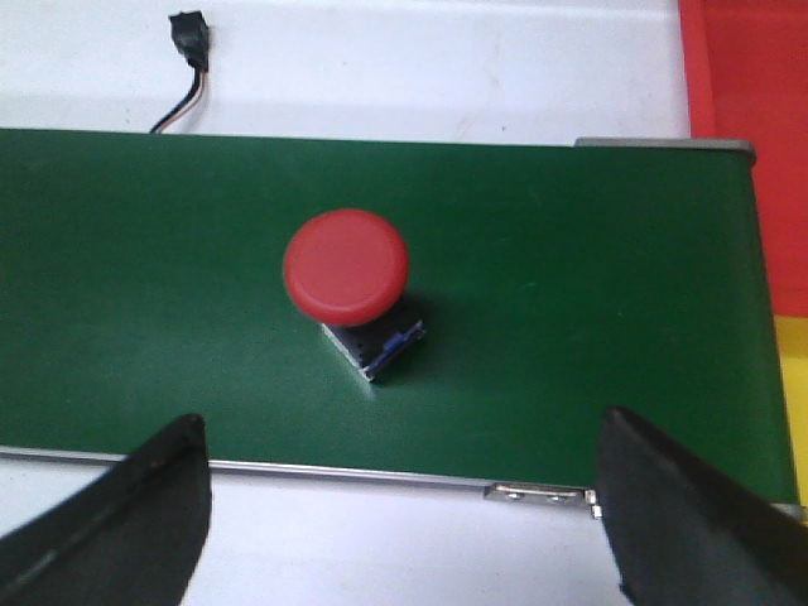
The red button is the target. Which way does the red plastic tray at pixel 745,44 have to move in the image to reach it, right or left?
Left
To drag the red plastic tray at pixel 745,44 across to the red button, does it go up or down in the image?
Down
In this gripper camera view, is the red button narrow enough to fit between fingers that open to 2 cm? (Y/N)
N
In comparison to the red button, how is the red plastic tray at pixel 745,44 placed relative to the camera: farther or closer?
Farther
